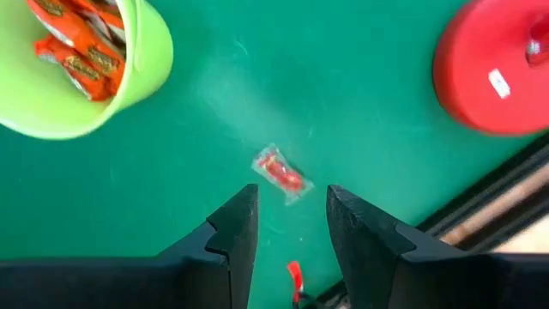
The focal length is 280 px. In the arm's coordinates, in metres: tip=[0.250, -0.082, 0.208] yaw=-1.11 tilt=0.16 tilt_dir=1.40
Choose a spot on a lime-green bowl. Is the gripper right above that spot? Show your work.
Lime-green bowl: pixel (48, 112)
Spot straight below the gripper: (307, 120)
Offset right in the image ≈ -0.224 m
Offset up in the image ≈ 0.017 m
Image right, in the arm's axes = (cos(yaw), sin(yaw)) = (cos(-1.11), sin(-1.11)) = (0.445, -0.896)
Image up, in the arm's axes = (-sin(yaw), cos(yaw)) = (0.896, 0.445)
Move = offset right × image right + offset up × image up = -0.224 × (0.445, -0.896) + 0.017 × (0.896, 0.445) = (-0.084, 0.208) m
Target = tip + move = (0.250, -0.082) + (-0.084, 0.208) = (0.166, 0.126) m
Length of the move = √((-0.084)² + 0.208²) = 0.224 m
Lined up (within 0.02 m)? 0.224 ≥ 0.02, so no
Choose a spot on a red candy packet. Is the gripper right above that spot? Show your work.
Red candy packet: pixel (269, 164)
Spot straight below the gripper: (307, 120)
Offset right in the image ≈ -0.041 m
Offset up in the image ≈ -0.052 m
Image right, in the arm's axes = (cos(yaw), sin(yaw)) = (cos(-1.11), sin(-1.11)) = (0.445, -0.896)
Image up, in the arm's axes = (-sin(yaw), cos(yaw)) = (0.896, 0.445)
Move = offset right × image right + offset up × image up = -0.041 × (0.445, -0.896) + (-0.052) × (0.896, 0.445) = (-0.065, 0.014) m
Target = tip + move = (0.250, -0.082) + (-0.065, 0.014) = (0.185, -0.068) m
Length of the move = √((-0.065)² + 0.014²) = 0.066 m
Lined up (within 0.02 m)? 0.066 ≥ 0.02, so no
